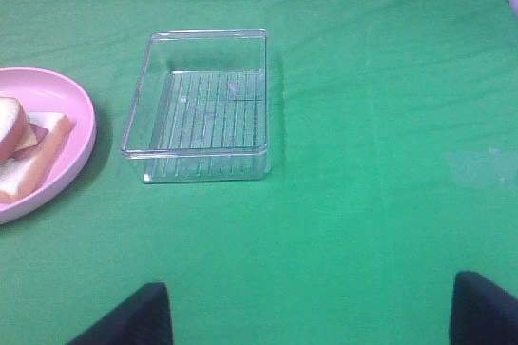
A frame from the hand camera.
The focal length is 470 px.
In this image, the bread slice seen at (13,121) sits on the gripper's left.
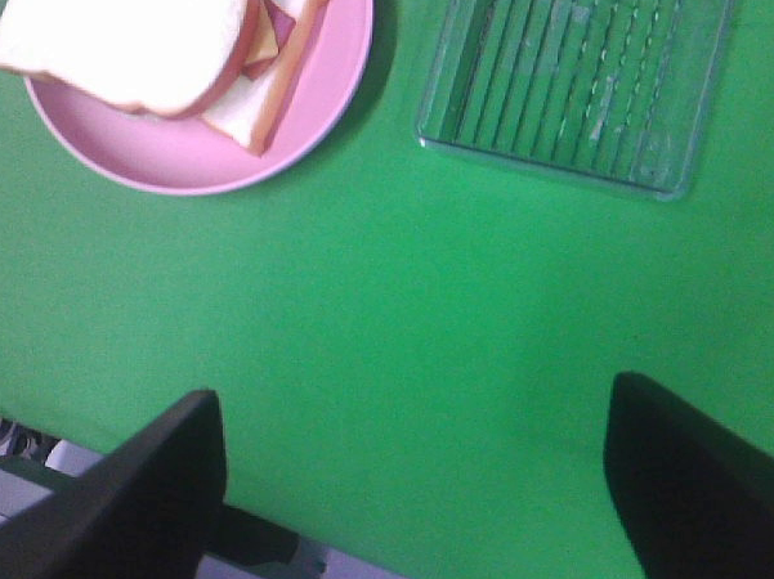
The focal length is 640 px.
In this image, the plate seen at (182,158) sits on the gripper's left.
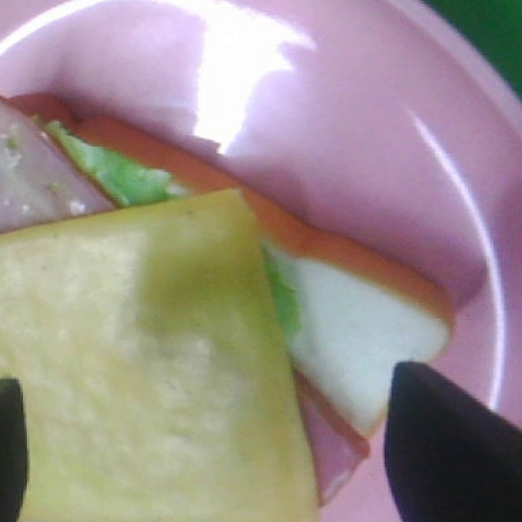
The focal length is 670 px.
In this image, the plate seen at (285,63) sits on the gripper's right.
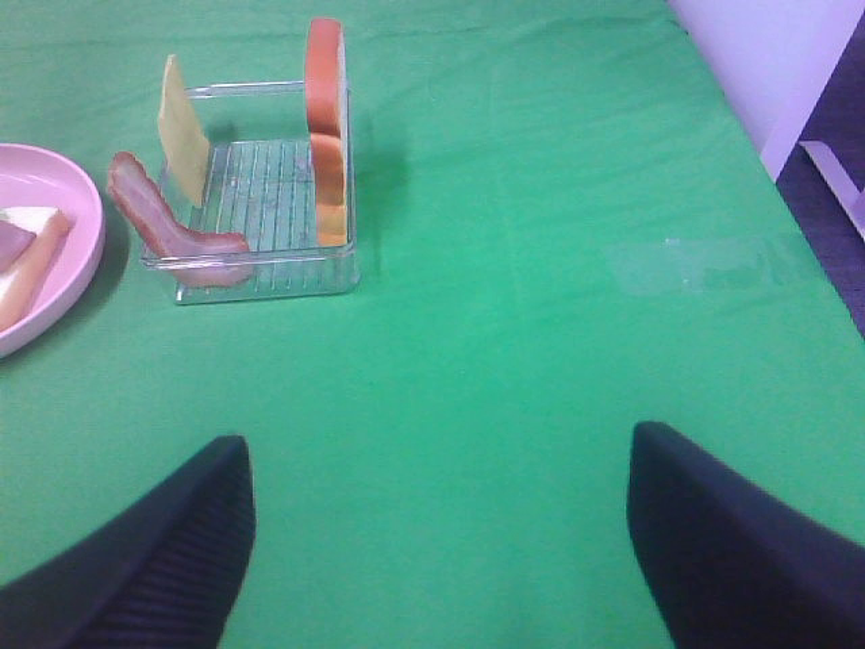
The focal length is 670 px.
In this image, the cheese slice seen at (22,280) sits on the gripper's left.
